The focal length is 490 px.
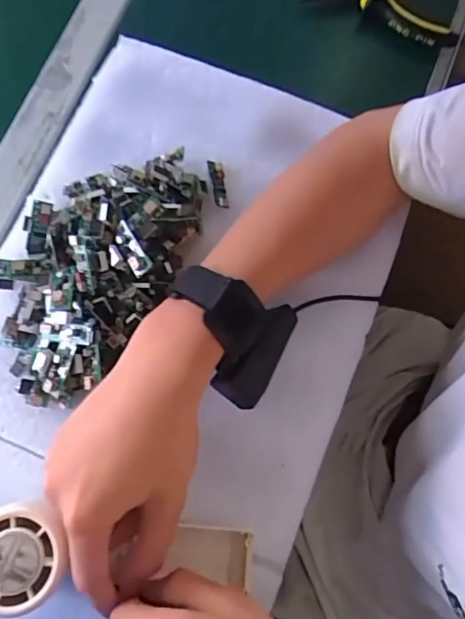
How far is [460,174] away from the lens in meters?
0.29

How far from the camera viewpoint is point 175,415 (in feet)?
0.90

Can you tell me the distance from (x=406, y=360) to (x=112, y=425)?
32.0 centimetres

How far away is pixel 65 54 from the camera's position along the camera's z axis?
0.43 meters

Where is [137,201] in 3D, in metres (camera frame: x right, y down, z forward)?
(-0.067, -0.076, 0.338)

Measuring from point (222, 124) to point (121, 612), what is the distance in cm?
34.1

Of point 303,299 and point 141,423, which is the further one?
point 303,299

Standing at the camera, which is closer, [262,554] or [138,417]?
[138,417]

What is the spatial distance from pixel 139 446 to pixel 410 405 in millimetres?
302

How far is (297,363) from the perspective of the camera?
1.170 ft

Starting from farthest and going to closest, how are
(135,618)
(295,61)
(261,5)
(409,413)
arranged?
(295,61) → (261,5) → (409,413) → (135,618)

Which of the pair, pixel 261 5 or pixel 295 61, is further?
pixel 295 61

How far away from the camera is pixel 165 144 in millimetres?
388

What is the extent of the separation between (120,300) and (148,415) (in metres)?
0.09

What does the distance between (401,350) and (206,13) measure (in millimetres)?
418

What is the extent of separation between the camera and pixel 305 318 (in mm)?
354

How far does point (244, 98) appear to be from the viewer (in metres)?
0.40

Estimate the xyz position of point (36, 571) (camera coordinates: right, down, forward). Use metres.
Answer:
(-0.109, 0.145, 0.280)

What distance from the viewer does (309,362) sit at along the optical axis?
35.9cm

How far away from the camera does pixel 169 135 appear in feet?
1.27

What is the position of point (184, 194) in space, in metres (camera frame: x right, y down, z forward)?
(-0.035, -0.085, 0.352)

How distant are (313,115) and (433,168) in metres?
0.13

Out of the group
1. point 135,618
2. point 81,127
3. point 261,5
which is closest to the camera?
point 135,618
